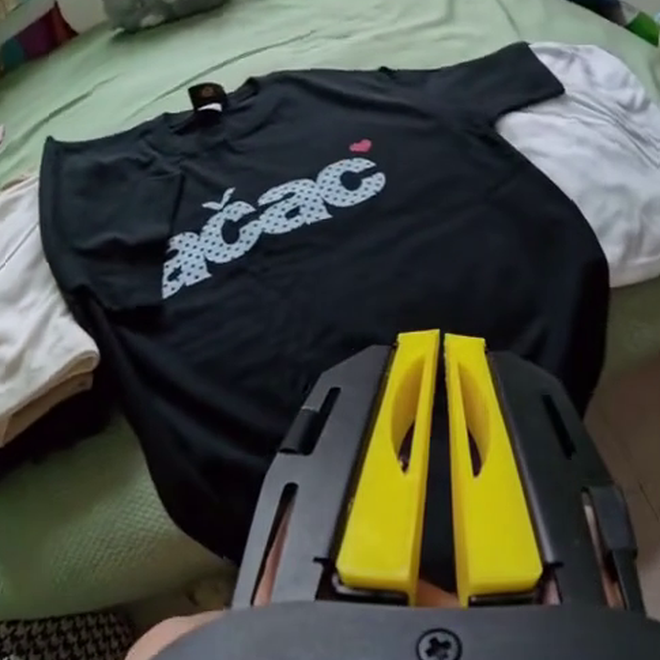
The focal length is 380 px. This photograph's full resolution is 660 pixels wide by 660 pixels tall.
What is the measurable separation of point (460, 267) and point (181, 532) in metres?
0.473

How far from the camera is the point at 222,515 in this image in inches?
15.94

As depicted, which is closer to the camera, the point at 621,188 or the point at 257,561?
the point at 257,561

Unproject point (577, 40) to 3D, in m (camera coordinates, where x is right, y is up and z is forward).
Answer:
(0.626, 0.869, 0.759)

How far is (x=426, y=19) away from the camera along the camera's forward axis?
832 millimetres

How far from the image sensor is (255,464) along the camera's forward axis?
413 millimetres

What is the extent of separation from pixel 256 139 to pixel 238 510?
57.0cm

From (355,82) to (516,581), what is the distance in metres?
0.810

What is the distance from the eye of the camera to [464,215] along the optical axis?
1.611 feet

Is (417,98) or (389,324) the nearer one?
(389,324)

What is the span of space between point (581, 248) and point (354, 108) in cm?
47.0

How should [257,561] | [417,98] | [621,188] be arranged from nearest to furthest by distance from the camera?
[257,561] < [621,188] < [417,98]

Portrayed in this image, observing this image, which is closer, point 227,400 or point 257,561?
point 257,561

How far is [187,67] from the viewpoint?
0.850 metres

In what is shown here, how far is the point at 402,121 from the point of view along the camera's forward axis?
0.591 meters

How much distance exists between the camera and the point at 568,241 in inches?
15.71

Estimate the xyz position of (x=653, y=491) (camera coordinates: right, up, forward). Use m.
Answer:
(0.943, -0.492, 0.789)

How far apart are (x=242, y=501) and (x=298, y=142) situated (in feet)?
1.771

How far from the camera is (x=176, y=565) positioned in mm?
426

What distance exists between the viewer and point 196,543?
41.4cm

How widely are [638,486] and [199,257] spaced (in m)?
1.250

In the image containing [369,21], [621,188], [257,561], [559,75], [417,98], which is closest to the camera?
[257,561]

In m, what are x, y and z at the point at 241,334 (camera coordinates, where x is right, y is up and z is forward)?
(-0.109, -0.004, 0.476)
